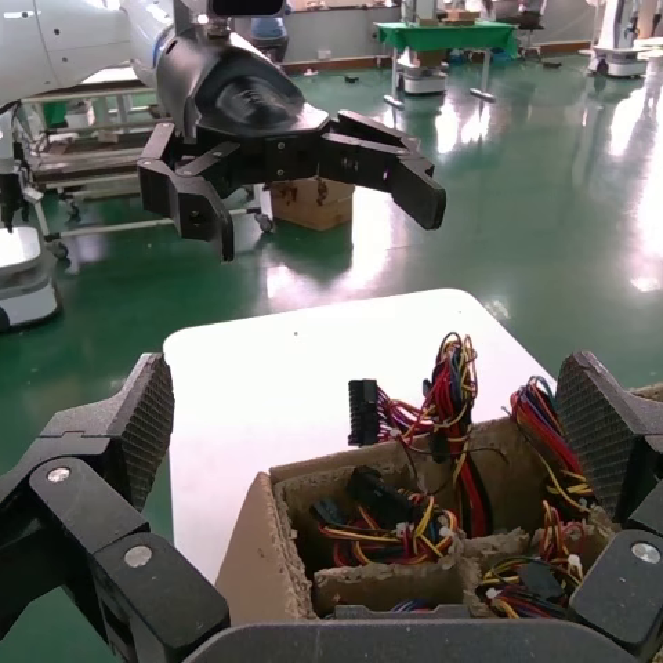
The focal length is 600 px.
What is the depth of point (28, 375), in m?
2.011
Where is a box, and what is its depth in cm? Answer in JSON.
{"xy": [311, 200], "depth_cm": 306.4}
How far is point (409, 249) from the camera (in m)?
2.702
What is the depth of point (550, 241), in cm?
267.1
